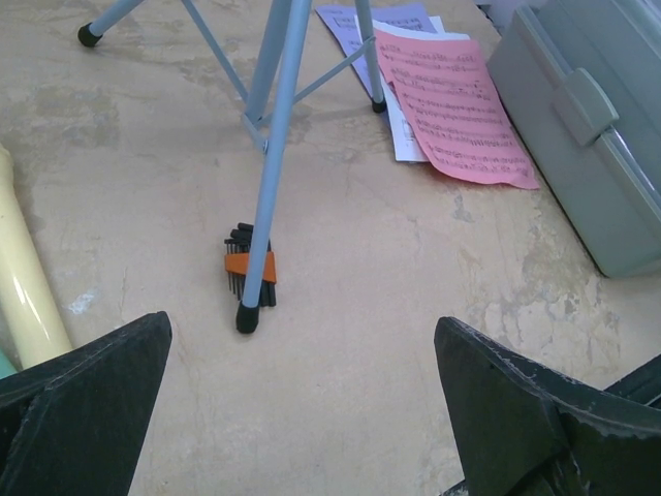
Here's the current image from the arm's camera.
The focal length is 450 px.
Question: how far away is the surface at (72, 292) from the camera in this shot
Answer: ~35.2 cm

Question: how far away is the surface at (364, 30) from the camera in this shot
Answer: ~44.1 cm

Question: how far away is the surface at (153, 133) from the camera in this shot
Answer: ~45.7 cm

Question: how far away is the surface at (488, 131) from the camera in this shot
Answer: ~66.4 cm

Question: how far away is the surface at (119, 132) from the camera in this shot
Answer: ~44.3 cm

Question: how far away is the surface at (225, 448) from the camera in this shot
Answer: ~33.6 cm

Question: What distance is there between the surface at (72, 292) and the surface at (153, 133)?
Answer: ~18.8 cm

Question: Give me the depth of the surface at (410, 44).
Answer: ~70.6 cm

